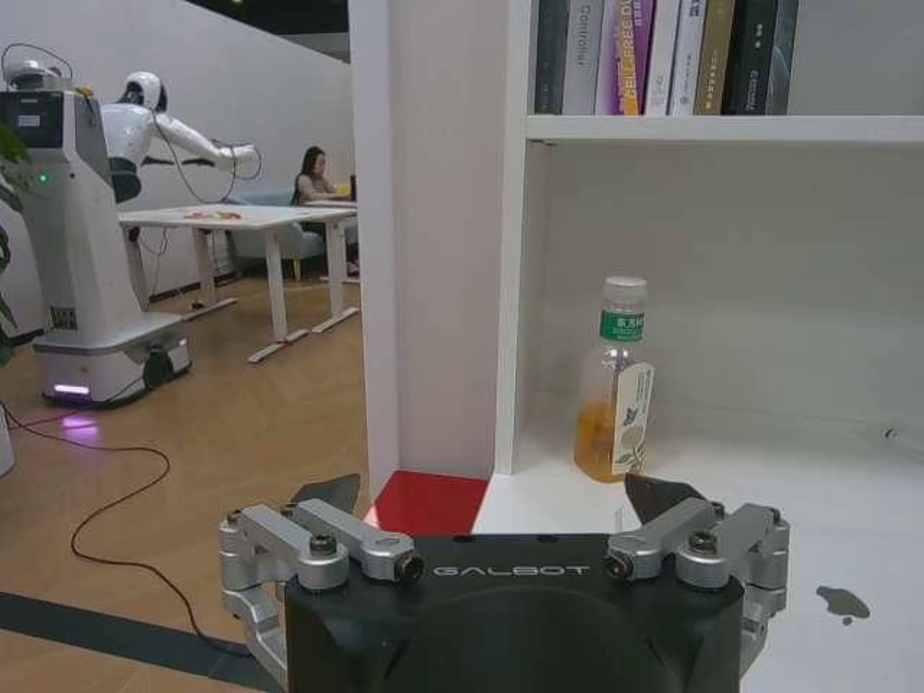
**Question:** Need depth of the bottle from the camera. Use centimetres. Reply in plain English.
**Answer:** Somewhere near 53.6cm.

**Question:** Set the gripper width for the bottle: how wide is it? Use centimetres. Reply in plain English.
**Answer:** About 6.7cm, judging by the image.

**Question:** What is the longest dimension of the bottle? Use centimetres. Reply in plain English.
**Answer:** 20.3cm end to end.

